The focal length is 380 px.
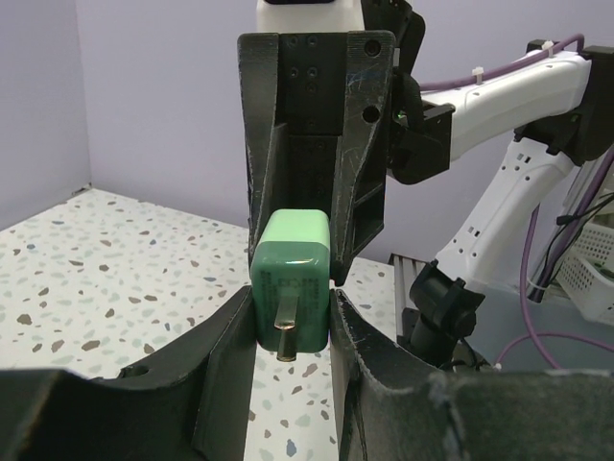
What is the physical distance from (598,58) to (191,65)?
667 mm

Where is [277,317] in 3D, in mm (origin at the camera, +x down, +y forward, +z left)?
(27, 121, 11)

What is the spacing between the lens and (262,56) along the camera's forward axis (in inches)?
7.21

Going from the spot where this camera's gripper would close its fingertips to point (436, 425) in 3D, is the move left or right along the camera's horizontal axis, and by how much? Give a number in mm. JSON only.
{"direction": "right", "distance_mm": 19}

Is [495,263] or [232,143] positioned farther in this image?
[232,143]

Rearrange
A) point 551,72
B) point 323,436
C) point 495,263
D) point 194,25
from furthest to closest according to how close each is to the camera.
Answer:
point 194,25 > point 495,263 > point 323,436 > point 551,72

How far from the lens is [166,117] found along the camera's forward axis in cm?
79.6

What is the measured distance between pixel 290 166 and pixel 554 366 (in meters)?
0.614

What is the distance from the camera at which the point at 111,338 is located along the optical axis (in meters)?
0.490

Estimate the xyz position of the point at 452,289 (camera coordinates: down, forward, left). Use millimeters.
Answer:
(72, 482, -180)

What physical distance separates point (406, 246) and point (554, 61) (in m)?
0.508

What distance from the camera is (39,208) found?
75.1 cm

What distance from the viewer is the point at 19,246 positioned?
0.618m

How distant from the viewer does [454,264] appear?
492 mm

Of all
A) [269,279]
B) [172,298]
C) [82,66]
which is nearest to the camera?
[269,279]

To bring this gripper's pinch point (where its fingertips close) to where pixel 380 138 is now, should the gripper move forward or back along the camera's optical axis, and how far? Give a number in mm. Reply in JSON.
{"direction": "forward", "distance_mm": 45}

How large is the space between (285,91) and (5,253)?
2.093 feet

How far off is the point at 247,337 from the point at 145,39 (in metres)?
0.822

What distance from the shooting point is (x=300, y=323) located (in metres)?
0.128

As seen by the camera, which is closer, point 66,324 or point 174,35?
point 66,324

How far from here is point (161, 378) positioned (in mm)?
65

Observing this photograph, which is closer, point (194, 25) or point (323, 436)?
point (323, 436)

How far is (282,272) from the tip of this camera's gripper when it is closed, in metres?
0.028

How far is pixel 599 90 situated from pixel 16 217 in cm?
91.9

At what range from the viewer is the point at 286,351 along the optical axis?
0.124 metres

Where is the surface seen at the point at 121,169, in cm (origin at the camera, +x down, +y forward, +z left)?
(-14.9, 86.6, 44.7)

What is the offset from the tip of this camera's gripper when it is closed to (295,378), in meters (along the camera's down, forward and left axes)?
(0.167, 0.343, 0.016)
